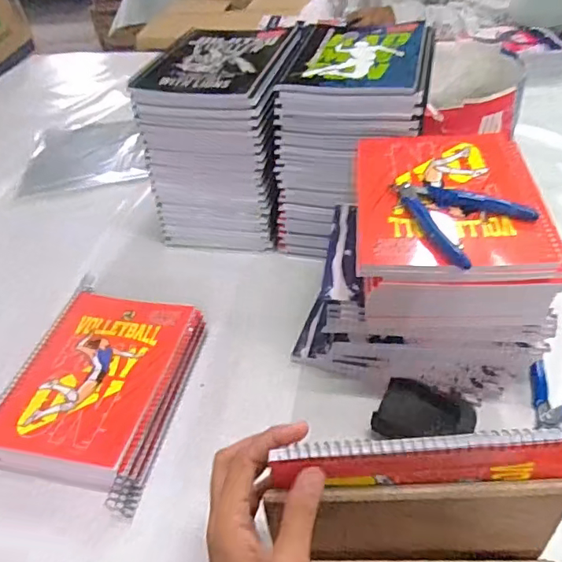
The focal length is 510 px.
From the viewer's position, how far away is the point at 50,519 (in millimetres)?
435

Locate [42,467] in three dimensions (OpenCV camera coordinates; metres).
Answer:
(-0.211, 0.165, 0.452)

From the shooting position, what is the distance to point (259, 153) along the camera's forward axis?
584 mm

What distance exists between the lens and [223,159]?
1.963 ft

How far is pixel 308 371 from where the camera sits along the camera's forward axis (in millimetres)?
544

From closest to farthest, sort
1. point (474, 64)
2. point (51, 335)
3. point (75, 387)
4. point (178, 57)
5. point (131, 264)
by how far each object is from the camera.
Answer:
point (75, 387), point (51, 335), point (178, 57), point (131, 264), point (474, 64)

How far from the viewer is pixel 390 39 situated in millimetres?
597

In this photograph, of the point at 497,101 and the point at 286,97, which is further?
the point at 497,101

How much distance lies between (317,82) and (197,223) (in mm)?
241

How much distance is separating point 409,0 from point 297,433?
1035 millimetres

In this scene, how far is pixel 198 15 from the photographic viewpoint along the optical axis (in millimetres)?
1272

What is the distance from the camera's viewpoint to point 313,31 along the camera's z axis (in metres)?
0.646

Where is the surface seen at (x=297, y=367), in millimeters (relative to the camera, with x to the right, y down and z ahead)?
(17, 94, 549)

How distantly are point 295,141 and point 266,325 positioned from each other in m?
0.212

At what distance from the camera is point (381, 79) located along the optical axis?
1.734ft

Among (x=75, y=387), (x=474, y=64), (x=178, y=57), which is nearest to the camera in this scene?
(x=75, y=387)

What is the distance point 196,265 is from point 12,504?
329 mm

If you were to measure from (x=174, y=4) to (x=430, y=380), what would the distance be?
3.966ft

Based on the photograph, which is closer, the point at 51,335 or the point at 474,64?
the point at 51,335

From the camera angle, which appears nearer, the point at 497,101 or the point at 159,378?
the point at 159,378

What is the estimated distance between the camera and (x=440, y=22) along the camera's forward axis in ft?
3.456

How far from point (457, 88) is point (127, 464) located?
0.736 meters

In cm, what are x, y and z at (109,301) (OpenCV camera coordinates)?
(-19.7, 2.4, 58.5)
